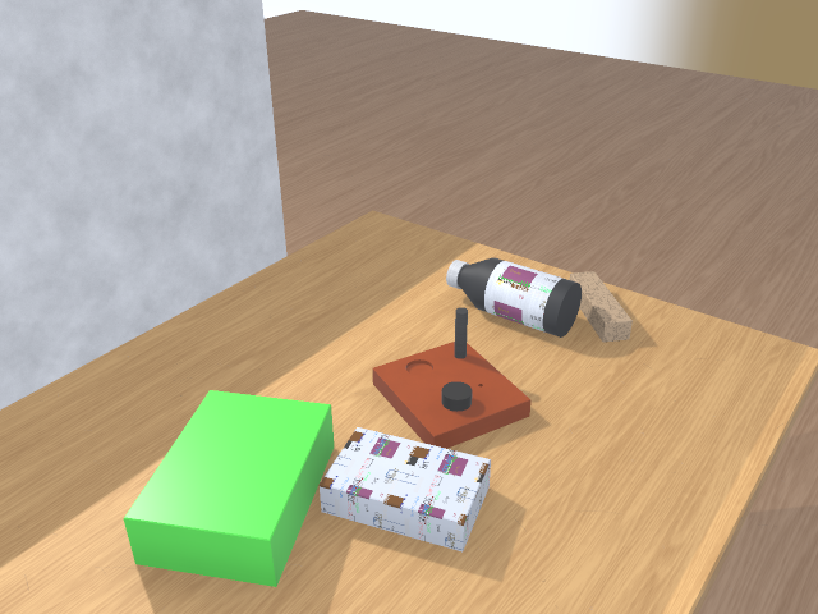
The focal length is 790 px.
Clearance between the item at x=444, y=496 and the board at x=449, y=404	2 cm
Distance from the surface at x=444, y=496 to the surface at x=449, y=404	12 cm
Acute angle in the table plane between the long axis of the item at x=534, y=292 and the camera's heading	55°
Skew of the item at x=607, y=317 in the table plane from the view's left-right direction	80°
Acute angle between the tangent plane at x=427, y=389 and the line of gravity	90°
